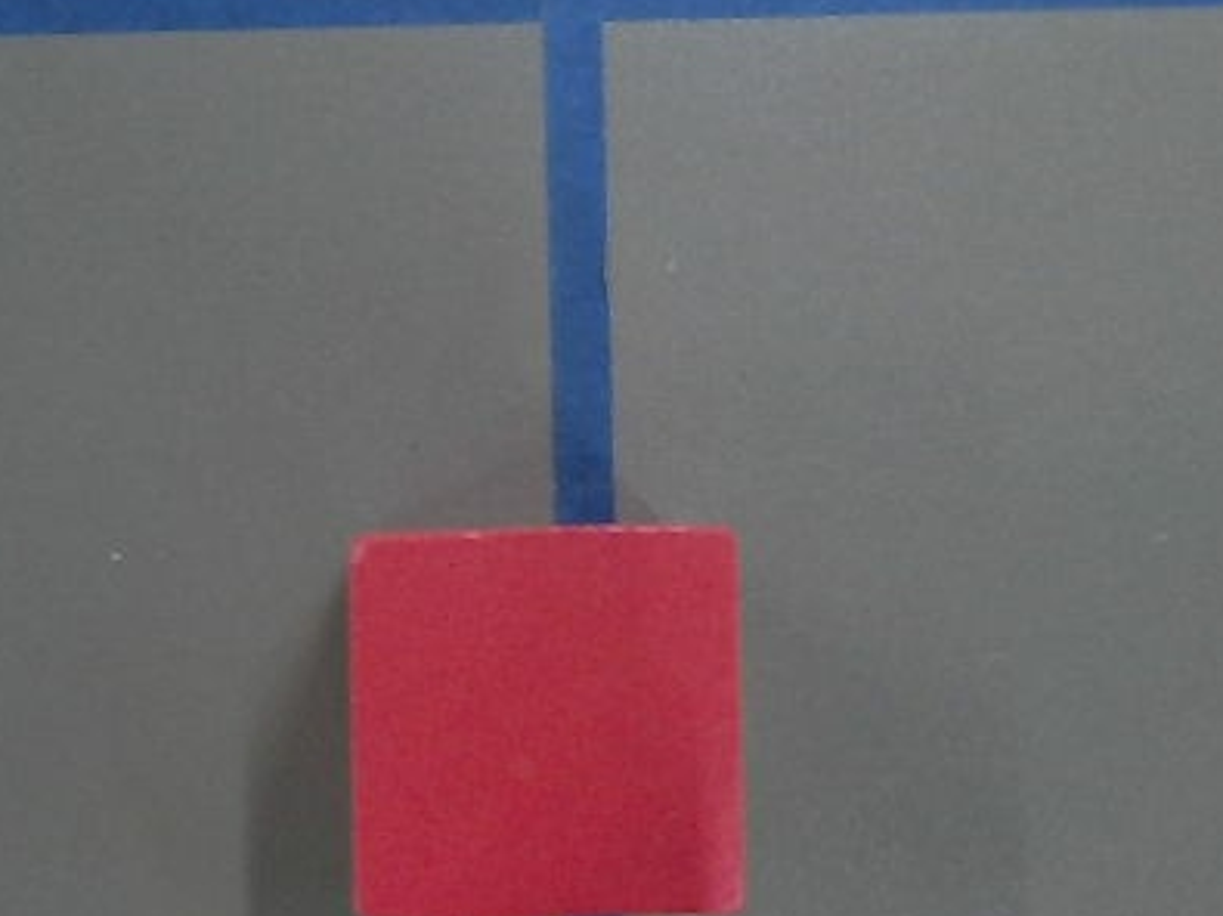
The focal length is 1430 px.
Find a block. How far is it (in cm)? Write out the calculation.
Position in the image: (543, 679)
Opposite edges: (354, 728), (738, 719)
Size in pixels = sqrt((738 - 354)^2 + (728 - 719)^2) = 384 px
Real size: about 4.9 cm
Distance from the camera = focal length * real size / size in pixels = 1430 * 4.9 / 384 = 18.2 cm
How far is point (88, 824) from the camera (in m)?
0.231
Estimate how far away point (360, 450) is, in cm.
23.4
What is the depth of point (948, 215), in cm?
23.7
